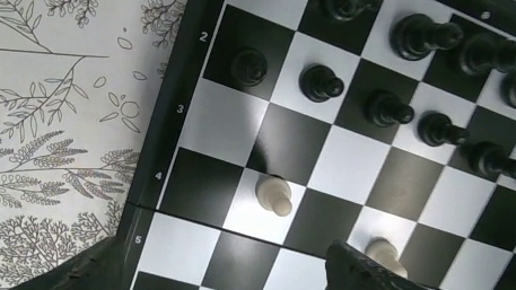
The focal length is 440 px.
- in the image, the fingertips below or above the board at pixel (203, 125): below
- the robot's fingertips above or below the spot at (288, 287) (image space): above
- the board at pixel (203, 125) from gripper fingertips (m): 0.07
